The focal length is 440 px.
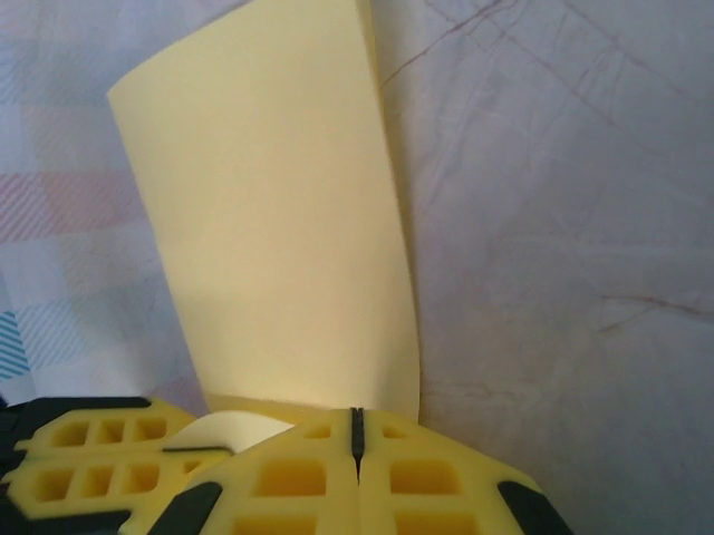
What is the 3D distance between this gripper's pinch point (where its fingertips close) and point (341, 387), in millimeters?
14

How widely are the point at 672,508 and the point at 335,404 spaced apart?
0.068 m

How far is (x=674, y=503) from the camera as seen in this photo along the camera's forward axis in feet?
0.199

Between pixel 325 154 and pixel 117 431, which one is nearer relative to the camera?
pixel 325 154

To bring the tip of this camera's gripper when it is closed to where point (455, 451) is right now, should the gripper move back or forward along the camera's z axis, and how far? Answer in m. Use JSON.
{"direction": "back", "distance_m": 0.022}

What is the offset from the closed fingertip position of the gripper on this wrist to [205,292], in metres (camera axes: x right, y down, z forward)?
(-0.048, -0.028, 0.047)

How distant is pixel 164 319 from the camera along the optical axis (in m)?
0.179

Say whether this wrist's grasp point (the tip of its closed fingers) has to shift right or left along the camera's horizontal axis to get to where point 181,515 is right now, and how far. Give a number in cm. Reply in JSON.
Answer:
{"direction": "left", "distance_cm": 2.3}

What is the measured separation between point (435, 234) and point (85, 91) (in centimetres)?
18.3

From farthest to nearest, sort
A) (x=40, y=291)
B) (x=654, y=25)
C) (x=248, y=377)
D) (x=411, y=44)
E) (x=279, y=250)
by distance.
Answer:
(x=40, y=291) → (x=248, y=377) → (x=279, y=250) → (x=411, y=44) → (x=654, y=25)

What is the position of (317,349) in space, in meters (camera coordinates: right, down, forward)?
(-0.008, 0.020, 0.107)

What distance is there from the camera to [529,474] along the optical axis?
0.076 metres

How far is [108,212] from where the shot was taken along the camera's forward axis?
0.200 m

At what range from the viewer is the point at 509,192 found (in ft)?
0.221

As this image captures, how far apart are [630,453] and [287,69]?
91 mm

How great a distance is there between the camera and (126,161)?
0.561ft

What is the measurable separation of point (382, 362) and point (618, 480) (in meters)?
0.045

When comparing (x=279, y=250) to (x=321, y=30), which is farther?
(x=279, y=250)

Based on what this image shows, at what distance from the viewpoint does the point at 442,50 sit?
70 millimetres

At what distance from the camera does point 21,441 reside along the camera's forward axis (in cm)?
13.7

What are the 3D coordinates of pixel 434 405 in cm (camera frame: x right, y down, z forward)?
(1.7, 2.7, 8.8)

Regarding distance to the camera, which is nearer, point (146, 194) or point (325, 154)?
point (325, 154)

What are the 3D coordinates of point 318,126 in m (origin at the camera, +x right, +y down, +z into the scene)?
(-0.007, -0.029, 0.089)

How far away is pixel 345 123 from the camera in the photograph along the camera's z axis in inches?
3.33

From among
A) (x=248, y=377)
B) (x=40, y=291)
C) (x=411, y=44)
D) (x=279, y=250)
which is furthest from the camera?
(x=40, y=291)

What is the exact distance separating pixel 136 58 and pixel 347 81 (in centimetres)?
10.3

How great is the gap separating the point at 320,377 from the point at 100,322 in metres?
0.198
